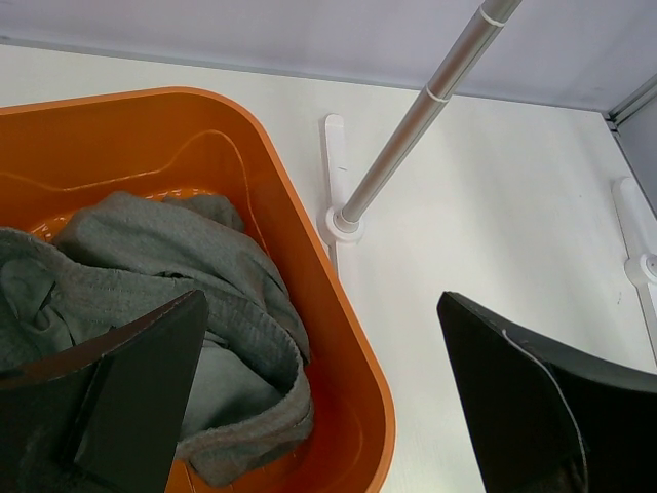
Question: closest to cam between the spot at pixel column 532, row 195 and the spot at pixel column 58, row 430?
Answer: the spot at pixel column 58, row 430

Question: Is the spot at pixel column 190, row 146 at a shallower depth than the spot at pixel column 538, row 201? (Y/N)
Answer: Y

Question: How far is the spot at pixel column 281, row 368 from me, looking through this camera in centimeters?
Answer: 34.7 centimeters

